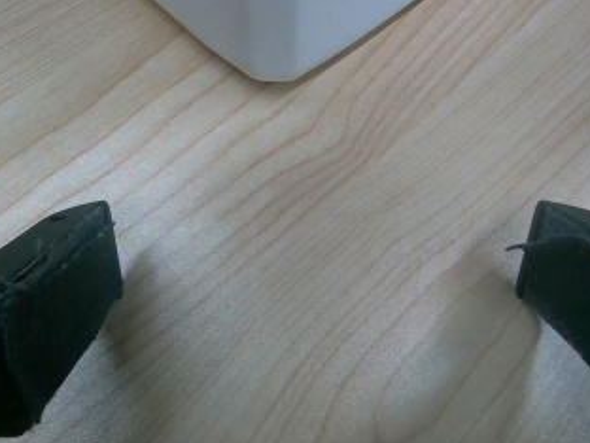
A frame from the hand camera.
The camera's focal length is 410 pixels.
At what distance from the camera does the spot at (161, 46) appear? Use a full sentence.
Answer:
The spot at (161, 46) sits 13.0 cm from the camera.
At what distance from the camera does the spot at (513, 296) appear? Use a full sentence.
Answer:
The spot at (513, 296) sits 10.2 cm from the camera.
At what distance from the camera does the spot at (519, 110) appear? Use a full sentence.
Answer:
The spot at (519, 110) sits 12.3 cm from the camera.
